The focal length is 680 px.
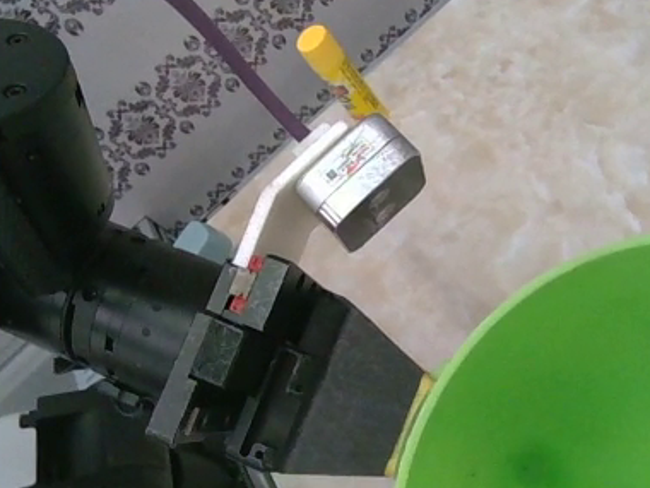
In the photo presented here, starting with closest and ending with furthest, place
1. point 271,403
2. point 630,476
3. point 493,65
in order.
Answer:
point 630,476
point 271,403
point 493,65

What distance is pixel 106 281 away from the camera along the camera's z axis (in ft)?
0.813

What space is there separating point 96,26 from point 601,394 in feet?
1.813

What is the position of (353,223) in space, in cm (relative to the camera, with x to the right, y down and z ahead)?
(1.0, -0.7, 24.0)

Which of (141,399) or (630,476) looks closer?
(630,476)

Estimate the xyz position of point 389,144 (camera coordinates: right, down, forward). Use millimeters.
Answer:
(22, -34, 234)

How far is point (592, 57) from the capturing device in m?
0.495

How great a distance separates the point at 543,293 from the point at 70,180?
167 mm

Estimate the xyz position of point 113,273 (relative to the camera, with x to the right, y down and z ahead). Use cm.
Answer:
(-7.5, 1.1, 24.9)

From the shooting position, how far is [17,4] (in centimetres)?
54.3

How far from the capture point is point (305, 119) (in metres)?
0.715

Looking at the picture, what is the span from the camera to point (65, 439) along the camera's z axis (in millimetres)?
379

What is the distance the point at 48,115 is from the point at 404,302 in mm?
320

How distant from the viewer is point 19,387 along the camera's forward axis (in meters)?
0.677

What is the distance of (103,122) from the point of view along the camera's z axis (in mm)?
627

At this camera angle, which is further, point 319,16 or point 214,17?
point 319,16

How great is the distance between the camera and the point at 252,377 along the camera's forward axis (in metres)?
0.219

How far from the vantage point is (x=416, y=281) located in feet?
1.589

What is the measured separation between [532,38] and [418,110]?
0.108 meters

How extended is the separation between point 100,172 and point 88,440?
0.201m

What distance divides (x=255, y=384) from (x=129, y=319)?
5.3 cm

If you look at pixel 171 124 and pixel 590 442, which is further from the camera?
pixel 171 124

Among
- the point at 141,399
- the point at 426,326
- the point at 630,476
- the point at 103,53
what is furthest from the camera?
the point at 103,53
